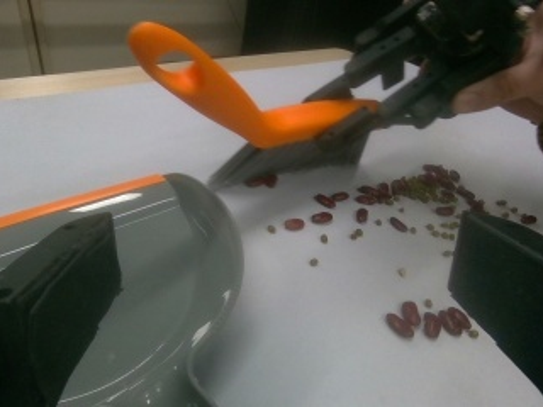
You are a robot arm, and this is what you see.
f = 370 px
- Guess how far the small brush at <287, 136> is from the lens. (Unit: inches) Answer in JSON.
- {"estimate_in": 9.3}
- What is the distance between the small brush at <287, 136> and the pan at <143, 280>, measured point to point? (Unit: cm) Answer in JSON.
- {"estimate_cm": 12.4}
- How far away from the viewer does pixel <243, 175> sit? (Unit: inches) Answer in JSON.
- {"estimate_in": 11.0}
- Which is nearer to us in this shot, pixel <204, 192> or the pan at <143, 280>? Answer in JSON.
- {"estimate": "pan at <143, 280>"}
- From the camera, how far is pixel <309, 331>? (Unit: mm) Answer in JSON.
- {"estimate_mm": 192}
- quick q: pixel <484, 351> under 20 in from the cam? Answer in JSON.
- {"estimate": true}
